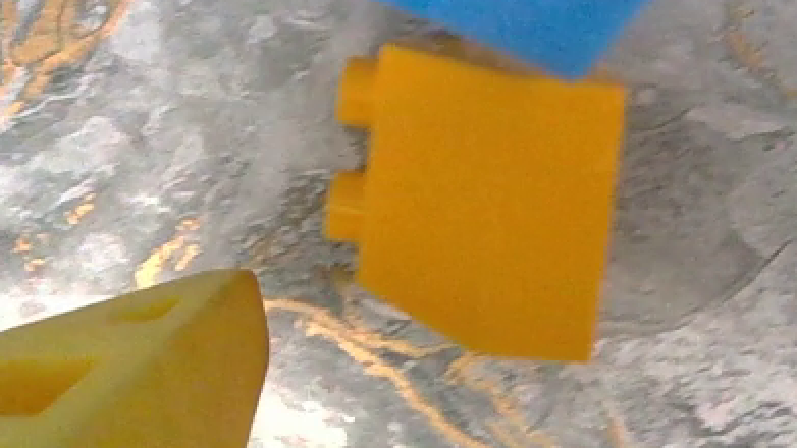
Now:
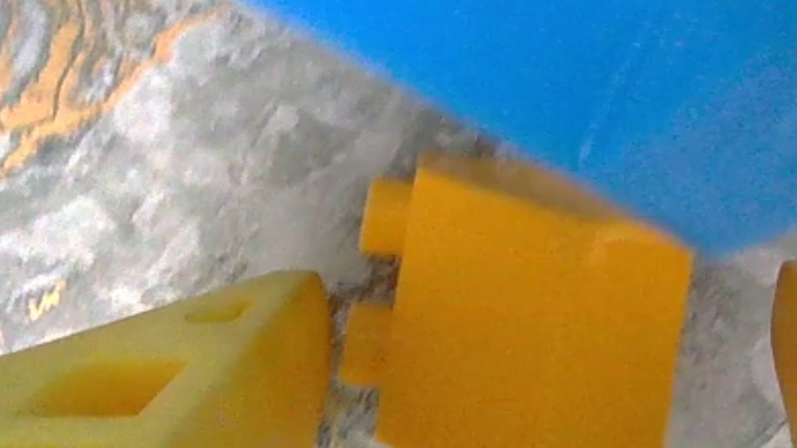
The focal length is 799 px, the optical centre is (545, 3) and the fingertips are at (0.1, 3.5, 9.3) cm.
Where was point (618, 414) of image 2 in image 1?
[566, 262]
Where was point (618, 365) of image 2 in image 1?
[567, 207]
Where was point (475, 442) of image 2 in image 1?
[452, 288]
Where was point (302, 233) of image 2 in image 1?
[293, 130]
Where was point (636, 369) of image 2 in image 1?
[584, 209]
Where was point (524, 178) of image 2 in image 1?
[487, 56]
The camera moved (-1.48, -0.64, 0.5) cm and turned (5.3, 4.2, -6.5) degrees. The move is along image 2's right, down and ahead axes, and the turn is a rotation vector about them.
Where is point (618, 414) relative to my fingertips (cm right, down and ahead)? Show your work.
In image 1: (566, 262)
Lens distortion: small
With the camera's turn undone = (566, 262) rotated by (-5.3, -4.2, 6.5) degrees = (472, 344)
Parallax in x = 472 - 618 = -146 px
Pixels from centre = 472 - 545 = -73 px
Depth = (focal length * move right - pixels from centre * move ahead) / parallax = (799 * (-1.48) - (-73) * 0.5) / (-146) = (-1182.52 - (-36.5)) / (-146) = -1146.02 / (-146) = 7.8 cm
Right of the camera = (x - centre x) * depth / focal length = (618 - 545) * 7.8 / 799 = 0.7 cm
Down from the camera = (y - centre y) * depth / focal length = (414 - 3) * 7.8 / 799 = 4.0 cm
Offset = (right, down, depth) - fingertips = (0.7, 4.0, 7.8) - (0.1, 3.5, 9.3) = (0.6, 0.5, -1.5) cm
Is that point where the fingertips would close? yes
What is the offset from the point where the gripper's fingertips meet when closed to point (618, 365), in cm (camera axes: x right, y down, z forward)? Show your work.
In image 1: (567, 207)
Lens distortion: small
With the camera's turn undone = (567, 207) rotated by (-5.3, -4.2, 6.5) degrees = (480, 286)
Parallax in x = 480 - 618 = -138 px
Pixels from centre = 480 - 545 = -65 px
Depth = (focal length * move right - pixels from centre * move ahead) / parallax = (799 * (-1.48) - (-65) * 0.5) / (-138) = (-1182.52 - (-32.5)) / (-138) = -1150.02 / (-138) = 8.3 cm
Right of the camera = (x - centre x) * depth / focal length = (618 - 545) * 8.3 / 799 = 0.8 cm
Down from the camera = (y - centre y) * depth / focal length = (365 - 3) * 8.3 / 799 = 3.8 cm
Offset = (right, down, depth) - fingertips = (0.8, 3.8, 8.3) - (0.1, 3.5, 9.3) = (0.7, 0.3, -1.0) cm
Is that point where the fingertips would close? yes
